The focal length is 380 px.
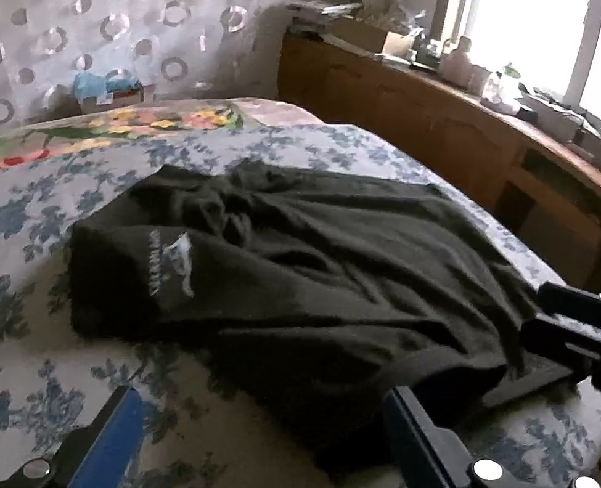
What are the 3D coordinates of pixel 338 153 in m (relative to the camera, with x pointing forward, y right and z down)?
(0.418, 0.043, -0.102)

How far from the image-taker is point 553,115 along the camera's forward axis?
1218mm

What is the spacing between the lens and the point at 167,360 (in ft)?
0.559

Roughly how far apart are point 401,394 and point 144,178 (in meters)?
0.262

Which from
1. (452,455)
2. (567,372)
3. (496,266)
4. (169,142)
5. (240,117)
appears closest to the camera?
(452,455)

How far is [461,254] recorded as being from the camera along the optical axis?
0.973ft

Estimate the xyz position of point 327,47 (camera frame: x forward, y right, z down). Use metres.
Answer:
(1.708, 0.149, -0.975)

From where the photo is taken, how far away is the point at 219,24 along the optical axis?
1.686 metres

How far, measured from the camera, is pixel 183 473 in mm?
127

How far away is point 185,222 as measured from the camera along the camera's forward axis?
24.5 centimetres

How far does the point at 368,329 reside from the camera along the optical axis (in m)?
0.170

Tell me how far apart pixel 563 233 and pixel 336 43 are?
1.297 m

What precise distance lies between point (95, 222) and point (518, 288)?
31.8 centimetres

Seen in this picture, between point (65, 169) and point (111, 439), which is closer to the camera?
point (111, 439)

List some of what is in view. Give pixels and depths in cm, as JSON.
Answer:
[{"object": "cluttered wooden sideboard", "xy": [457, 118], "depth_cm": 126.8}, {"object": "bedspread", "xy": [25, 352], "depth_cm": 15.2}]

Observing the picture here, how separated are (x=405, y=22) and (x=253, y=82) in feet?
2.891

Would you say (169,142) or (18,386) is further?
(169,142)

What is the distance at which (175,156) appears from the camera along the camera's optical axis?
1.140 feet
